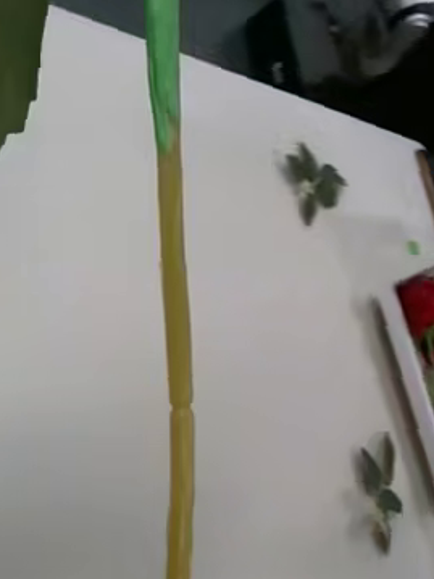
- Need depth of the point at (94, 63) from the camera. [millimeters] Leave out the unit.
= 610
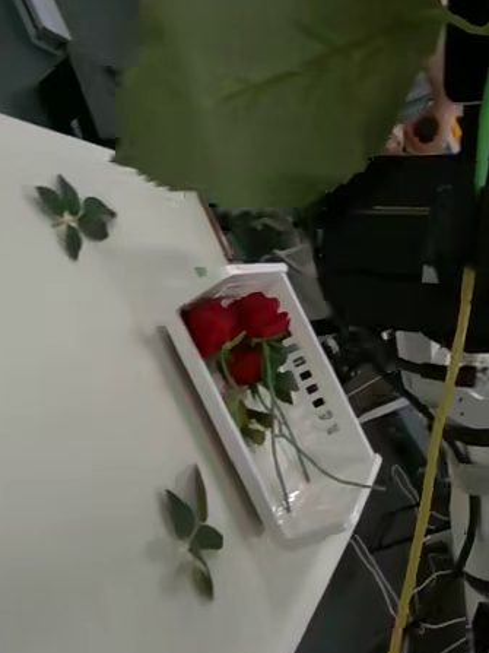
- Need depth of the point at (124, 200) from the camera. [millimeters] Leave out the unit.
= 837
